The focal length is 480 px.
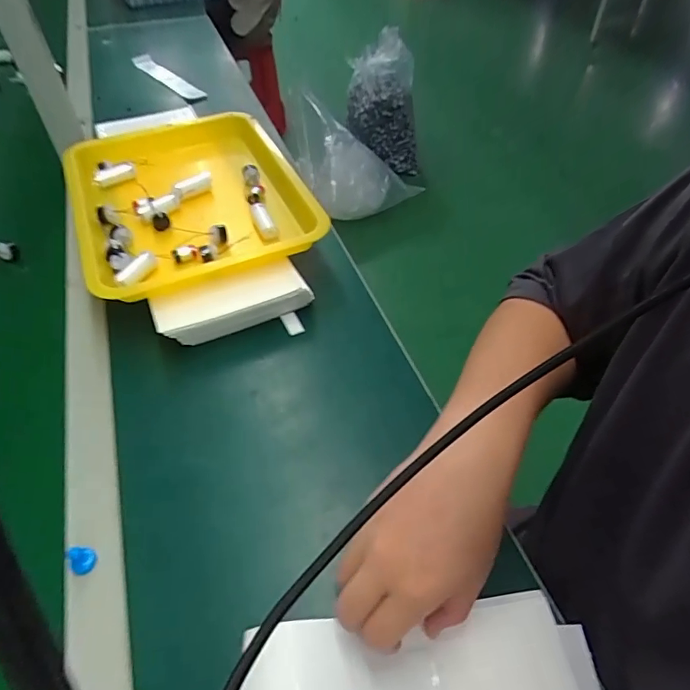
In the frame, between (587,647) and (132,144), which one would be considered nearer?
(587,647)

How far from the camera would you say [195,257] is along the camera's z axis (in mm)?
537

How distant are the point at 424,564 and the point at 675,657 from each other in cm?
13.7

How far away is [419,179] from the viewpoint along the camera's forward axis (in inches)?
83.02

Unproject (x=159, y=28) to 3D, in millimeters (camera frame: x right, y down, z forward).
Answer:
(-505, -863, 1309)

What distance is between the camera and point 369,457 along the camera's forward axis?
44.3cm

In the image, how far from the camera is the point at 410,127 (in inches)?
87.09

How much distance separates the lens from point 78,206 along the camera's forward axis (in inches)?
22.91

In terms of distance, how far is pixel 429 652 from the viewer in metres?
0.336

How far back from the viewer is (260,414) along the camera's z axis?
1.531ft

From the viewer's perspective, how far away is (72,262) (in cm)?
57.5

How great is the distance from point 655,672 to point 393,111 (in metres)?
2.124

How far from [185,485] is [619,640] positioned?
34.3cm

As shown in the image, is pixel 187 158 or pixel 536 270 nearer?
pixel 536 270

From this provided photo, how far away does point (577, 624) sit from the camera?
342 millimetres

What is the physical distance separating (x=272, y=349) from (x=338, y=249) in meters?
0.159

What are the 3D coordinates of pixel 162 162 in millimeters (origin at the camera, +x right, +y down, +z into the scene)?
(-263, -264, 694)

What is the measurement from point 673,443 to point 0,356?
2.375 feet

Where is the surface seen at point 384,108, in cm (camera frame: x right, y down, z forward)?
(16.0, -96.2, 195.5)

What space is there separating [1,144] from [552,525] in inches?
37.71

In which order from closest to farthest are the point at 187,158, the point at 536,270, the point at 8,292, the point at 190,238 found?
1. the point at 536,270
2. the point at 190,238
3. the point at 8,292
4. the point at 187,158

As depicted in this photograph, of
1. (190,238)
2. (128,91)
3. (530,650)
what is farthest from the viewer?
(128,91)
